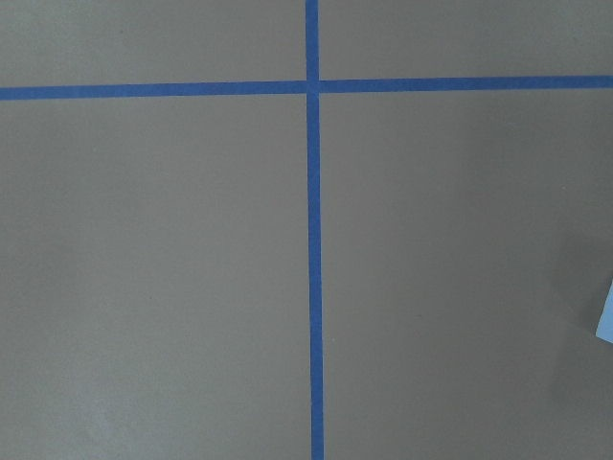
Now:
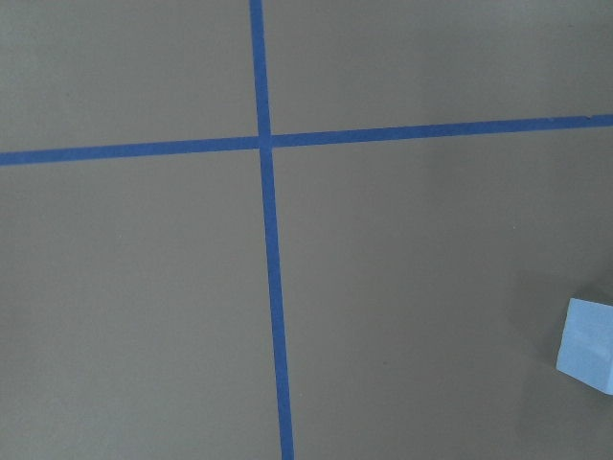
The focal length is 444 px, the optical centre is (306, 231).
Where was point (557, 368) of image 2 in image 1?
[597, 335]
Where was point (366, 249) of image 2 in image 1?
[408, 201]
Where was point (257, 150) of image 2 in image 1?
[304, 95]
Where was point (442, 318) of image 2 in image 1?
[480, 276]
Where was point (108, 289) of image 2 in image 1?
[153, 225]
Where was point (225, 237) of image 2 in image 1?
[268, 180]
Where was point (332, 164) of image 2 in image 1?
[379, 112]
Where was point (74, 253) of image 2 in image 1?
[121, 188]
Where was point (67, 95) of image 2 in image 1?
[121, 32]
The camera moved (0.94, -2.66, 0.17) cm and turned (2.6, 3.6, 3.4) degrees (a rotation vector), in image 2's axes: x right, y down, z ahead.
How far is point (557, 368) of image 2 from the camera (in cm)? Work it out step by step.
Match in image 1: (597, 335)
Lens distortion: small
Without the rotation = (597, 335) rotated by (-2.6, -3.6, -3.4) degrees = (567, 336)
Parallax in y = 336 - 368 = -32 px
Pixels from centre = 336 - 231 = 105 px
Depth = (focal length × move down - pixels from centre × move ahead) / parallax = (444 × (-2.66) - 105 × 0.17) / (-32) = (-1181.04 - 17.85) / (-32) = -1198.89 / (-32) = 37.5 cm
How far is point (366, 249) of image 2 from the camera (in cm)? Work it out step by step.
Match in image 1: (408, 201)
Lens distortion: small
Without the rotation = (408, 201) rotated by (-2.6, -3.6, -3.4) degrees = (377, 216)
Parallax in y = 216 - 249 = -33 px
Pixels from centre = 216 - 231 = -15 px
Depth = (focal length × move down - pixels from centre × move ahead) / parallax = (444 × (-2.66) - (-15) × 0.17) / (-33) = (-1181.04 - (-2.55)) / (-33) = -1178.49 / (-33) = 35.7 cm
